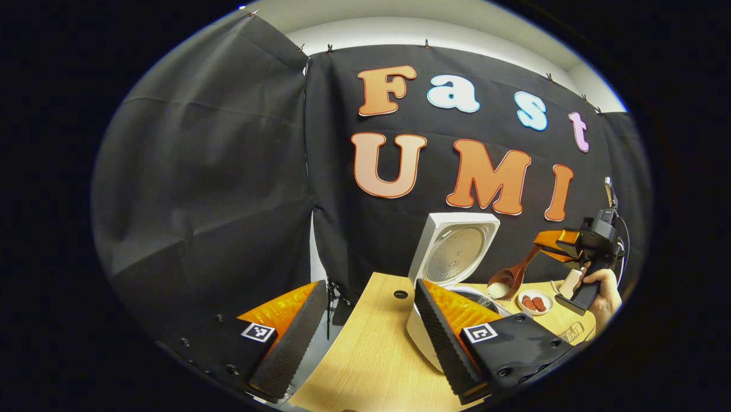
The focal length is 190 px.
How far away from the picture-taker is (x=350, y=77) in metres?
0.729

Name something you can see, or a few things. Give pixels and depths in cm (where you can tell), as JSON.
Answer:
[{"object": "wooden spoon", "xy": [510, 275]}, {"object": "bench", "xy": [369, 357]}, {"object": "rice cooker", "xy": [445, 269], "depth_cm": 41.9}]

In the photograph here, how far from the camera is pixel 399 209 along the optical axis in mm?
784

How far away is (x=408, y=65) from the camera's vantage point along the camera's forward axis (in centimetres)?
63.7

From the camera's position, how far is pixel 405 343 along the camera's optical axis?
1.240 ft

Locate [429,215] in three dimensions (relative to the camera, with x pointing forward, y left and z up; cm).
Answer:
(37.0, -13.2, -2.1)

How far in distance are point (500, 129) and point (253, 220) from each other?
40.36 inches

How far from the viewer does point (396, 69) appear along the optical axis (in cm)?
65.5

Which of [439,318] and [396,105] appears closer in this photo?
[439,318]

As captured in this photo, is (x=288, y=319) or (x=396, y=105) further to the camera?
(x=396, y=105)

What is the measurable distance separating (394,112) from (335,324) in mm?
1465

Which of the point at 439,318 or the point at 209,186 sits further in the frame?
the point at 209,186

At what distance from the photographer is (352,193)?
2.871 feet

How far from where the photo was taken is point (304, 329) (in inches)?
3.46

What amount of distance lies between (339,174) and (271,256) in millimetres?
520

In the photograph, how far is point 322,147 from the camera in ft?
2.773

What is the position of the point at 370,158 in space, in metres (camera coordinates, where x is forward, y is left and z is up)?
(0.777, -0.021, 0.232)

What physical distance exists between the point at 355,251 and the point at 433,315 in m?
0.916
